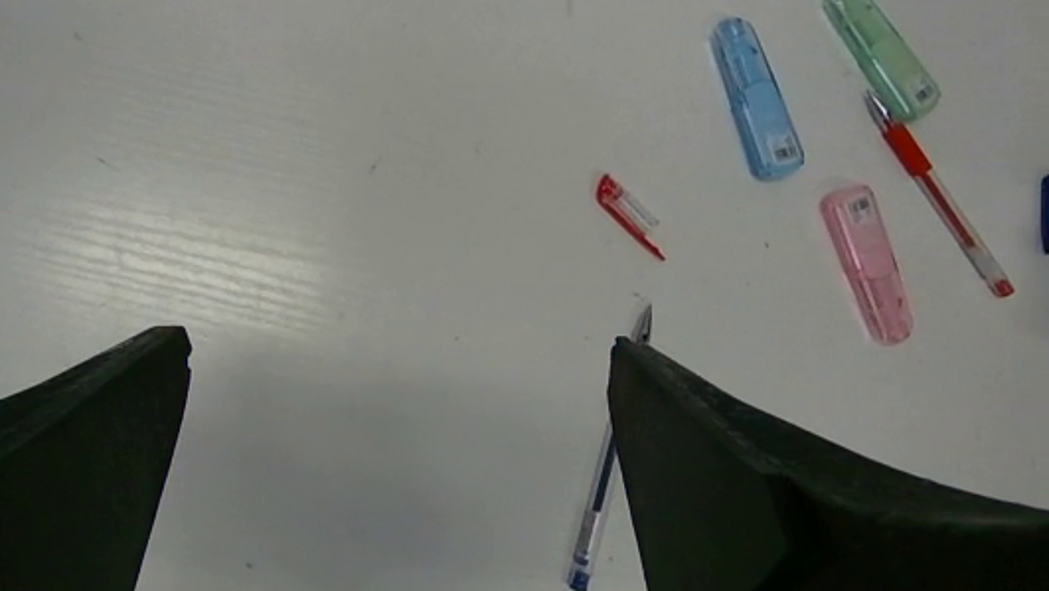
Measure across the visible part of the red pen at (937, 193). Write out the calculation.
Real span ~ 13.6 cm
Edge pixels: (868, 94), (1008, 295)
Span in the image = sqrt((1008 - 868)**2 + (295 - 94)**2) = 245 px
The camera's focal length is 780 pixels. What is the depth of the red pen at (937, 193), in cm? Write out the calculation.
Distance from the camera = focal length * real span / span in the image = 780 * 13.6 / 245 = 43.3 cm
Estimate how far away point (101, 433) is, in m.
0.112
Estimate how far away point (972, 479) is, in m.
0.411
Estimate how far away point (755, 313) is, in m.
0.392
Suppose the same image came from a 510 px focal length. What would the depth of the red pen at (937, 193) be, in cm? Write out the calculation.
Distance from the camera = focal length * real span / span in the image = 510 * 13.6 / 245 = 28.3 cm
